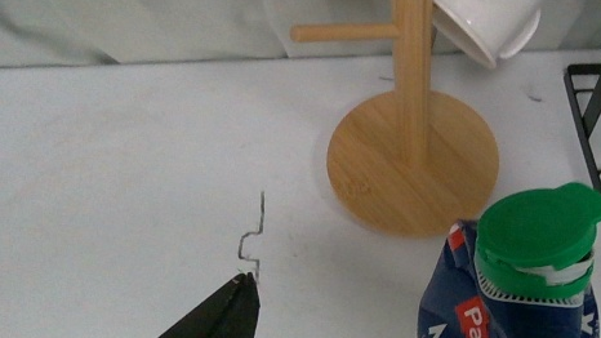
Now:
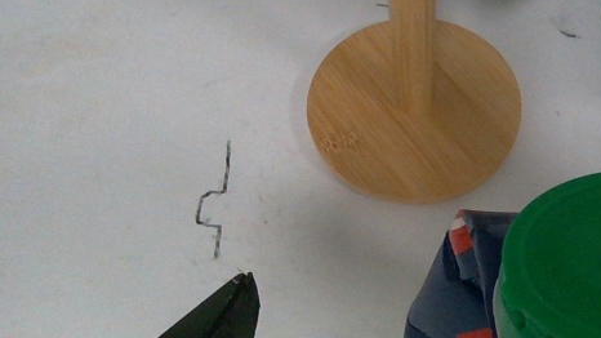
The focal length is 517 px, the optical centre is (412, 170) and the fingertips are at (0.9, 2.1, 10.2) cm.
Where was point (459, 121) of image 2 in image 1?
[450, 170]
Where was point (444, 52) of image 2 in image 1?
[436, 116]
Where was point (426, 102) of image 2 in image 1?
[423, 157]
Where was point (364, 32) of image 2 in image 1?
[371, 102]
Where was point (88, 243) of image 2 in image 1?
[150, 277]
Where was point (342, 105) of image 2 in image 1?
[355, 160]
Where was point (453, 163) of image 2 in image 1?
[446, 204]
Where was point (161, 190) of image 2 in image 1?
[209, 232]
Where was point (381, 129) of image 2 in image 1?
[387, 179]
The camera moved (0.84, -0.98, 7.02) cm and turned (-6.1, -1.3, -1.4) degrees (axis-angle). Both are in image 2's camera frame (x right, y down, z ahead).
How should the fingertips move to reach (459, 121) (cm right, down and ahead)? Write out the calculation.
Same point in image 1: (450, 170)
Lens distortion: small
Corrected for the turn = (450, 170) rotated by (6.1, 1.3, 1.4) degrees = (463, 116)
Parallax in y = 116 - 121 = -5 px, too small to triangulate
Depth ≈ 29.0 cm
Right of the camera = (x - centre x) × depth / focal length = (459 - 412) × 29.0 / 517 = 2.6 cm
Down from the camera = (y - centre y) × depth / focal length = (121 - 170) × 29.0 / 517 = -2.7 cm
From the fingertips = (right, down, depth) - fingertips = (2.6, -2.7, 29.0) - (0.9, 2.1, 10.2) = (1.7, -4.8, 18.8) cm
Would closing now pinch that exact spot? no
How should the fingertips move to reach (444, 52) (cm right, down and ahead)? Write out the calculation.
Same point in image 1: (436, 116)
Lens distortion: small
Corrected for the turn = (436, 116) rotated by (6.1, 1.3, 1.4) degrees = (450, 60)
Parallax in y = 60 - 52 = 8 px, too small to triangulate
Depth ≈ 31.1 cm
Right of the camera = (x - centre x) × depth / focal length = (444 - 412) × 31.1 / 517 = 1.9 cm
Down from the camera = (y - centre y) × depth / focal length = (52 - 170) × 31.1 / 517 = -7.1 cm
From the fingertips = (right, down, depth) - fingertips = (1.9, -7.1, 31.1) - (0.9, 2.1, 10.2) = (1.0, -9.2, 20.9) cm
Would closing now pinch that exact spot? no
